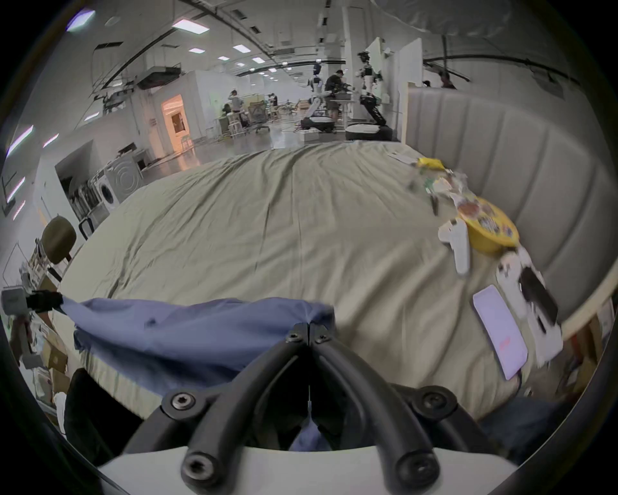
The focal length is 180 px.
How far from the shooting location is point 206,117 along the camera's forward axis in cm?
485.8

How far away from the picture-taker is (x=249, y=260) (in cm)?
32.9

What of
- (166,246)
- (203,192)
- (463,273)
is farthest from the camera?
(203,192)

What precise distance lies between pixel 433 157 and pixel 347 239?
26.61 inches

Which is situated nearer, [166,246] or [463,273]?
[463,273]

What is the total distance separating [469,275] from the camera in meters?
0.252

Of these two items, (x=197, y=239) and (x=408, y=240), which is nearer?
(x=408, y=240)

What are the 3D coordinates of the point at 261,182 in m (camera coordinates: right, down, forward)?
(-0.159, -0.218, 0.571)

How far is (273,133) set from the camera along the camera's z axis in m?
4.150

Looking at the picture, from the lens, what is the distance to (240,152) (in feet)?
10.404

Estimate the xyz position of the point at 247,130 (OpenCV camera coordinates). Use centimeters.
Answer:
(-190.1, -362.7, 468.4)

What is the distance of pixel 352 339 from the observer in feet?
0.704

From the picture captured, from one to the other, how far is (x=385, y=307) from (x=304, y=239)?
0.194 meters

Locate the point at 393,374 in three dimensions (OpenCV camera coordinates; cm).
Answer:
(10.4, 15.6, 17.4)

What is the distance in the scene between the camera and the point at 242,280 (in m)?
0.297

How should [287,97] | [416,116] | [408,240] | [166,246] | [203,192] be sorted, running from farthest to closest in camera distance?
[287,97]
[416,116]
[203,192]
[166,246]
[408,240]

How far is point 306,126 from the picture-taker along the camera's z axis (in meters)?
3.236

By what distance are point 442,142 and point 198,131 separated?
7661mm

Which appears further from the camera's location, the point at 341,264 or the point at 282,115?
the point at 282,115

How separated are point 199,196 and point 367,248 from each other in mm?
591

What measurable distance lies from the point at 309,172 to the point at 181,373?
62.1 cm

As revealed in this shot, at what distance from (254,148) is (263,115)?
1753 millimetres

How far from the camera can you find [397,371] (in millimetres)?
176
